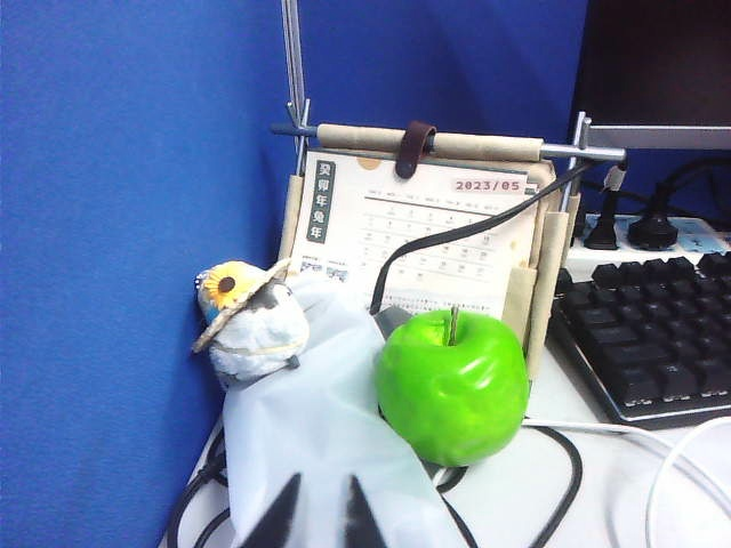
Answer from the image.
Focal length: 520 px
**Which half of the photo could be discarded by mistake without losing the keyboard seen at (643, 330), left or right?**
left

**If the green apple is the target, is a rightward correction in the camera view the wrong move?**
no

**Which side of the frame should the arm head for if it wants to avoid the keyboard seen at (643, 330): left or right?**
left

